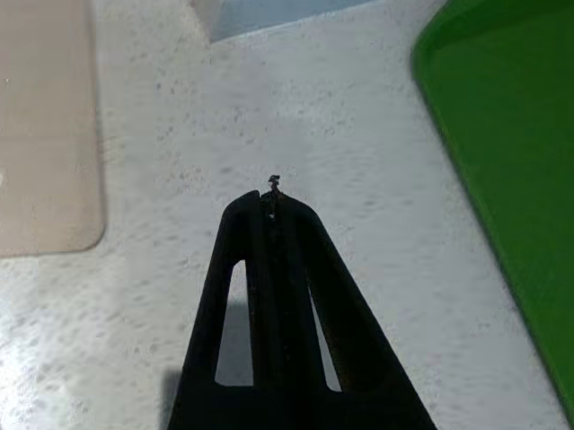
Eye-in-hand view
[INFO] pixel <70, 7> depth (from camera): 29.3 centimetres
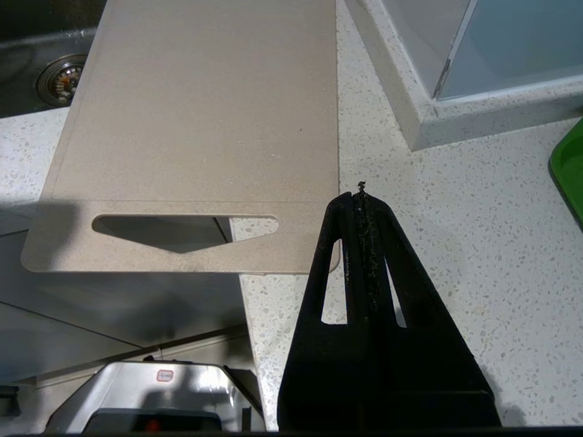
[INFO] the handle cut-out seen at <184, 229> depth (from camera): 32.9 centimetres
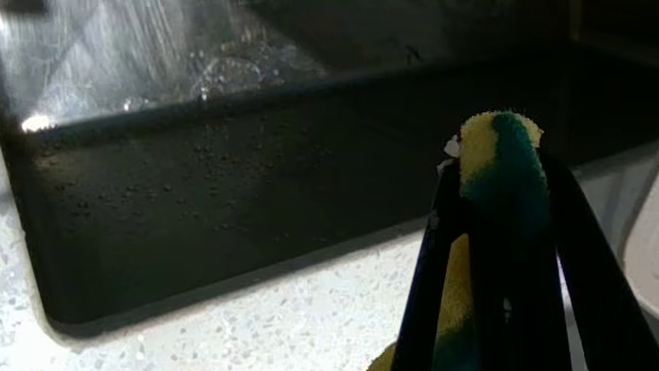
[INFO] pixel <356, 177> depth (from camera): 42.5 centimetres
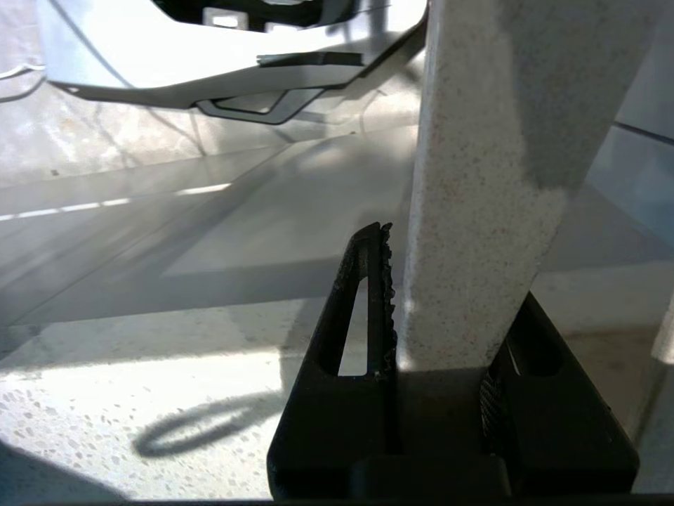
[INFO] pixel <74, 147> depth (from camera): 103.1 centimetres
